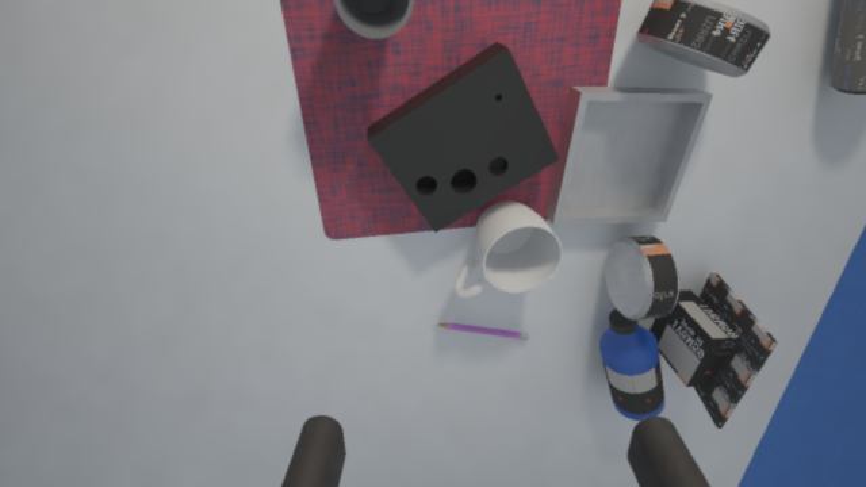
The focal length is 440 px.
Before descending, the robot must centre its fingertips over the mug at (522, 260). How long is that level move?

16.2 cm.

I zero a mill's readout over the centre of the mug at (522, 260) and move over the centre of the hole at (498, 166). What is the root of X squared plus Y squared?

8.4 cm.

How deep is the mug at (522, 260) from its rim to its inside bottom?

5.7 cm.

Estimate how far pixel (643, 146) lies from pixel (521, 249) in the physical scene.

15.2 cm.

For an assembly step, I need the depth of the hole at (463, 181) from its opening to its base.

2.7 cm.

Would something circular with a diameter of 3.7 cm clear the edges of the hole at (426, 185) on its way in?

No.

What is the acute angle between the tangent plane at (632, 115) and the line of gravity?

90°.

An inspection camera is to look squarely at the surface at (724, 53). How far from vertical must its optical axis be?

8°.

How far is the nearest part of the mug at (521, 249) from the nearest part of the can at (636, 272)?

8.3 cm.

